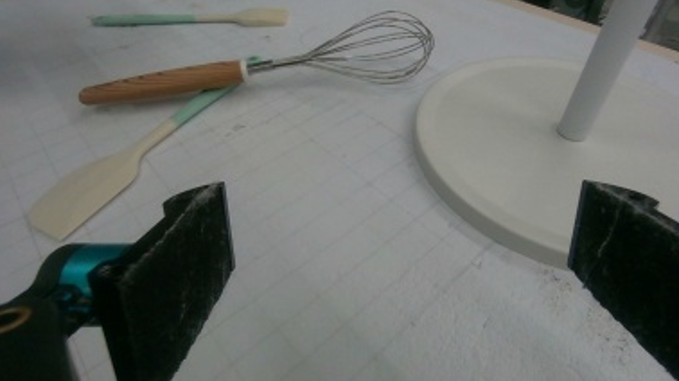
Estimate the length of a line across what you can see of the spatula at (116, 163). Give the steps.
Physical size ≈ 14.4 cm
Edges: (38, 229), (202, 92)
Size in the image = √((202 - 38)² + (229 - 92)²) = 214 px
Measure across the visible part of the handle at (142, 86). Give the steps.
Physical size ≈ 12.2 cm
Edges: (79, 97), (244, 70)
Size in the image = √((244 - 79)² + (97 - 70)²) = 167 px
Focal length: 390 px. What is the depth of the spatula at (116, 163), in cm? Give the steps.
Distance from the camera = focal length · physical size / size in the image = 390 · 14.4 / 214 = 26.2 cm
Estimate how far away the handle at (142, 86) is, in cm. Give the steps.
Distance from the camera = focal length · physical size / size in the image = 390 · 12.2 / 167 = 28.5 cm
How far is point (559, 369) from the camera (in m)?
0.166
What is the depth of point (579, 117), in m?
0.243
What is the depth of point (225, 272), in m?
0.093
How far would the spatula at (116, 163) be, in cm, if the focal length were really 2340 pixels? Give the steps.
Distance from the camera = focal length · physical size / size in the image = 2340 · 14.4 / 214 = 157.5 cm
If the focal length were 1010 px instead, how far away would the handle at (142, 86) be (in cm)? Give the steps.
Distance from the camera = focal length · physical size / size in the image = 1010 · 12.2 / 167 = 73.8 cm
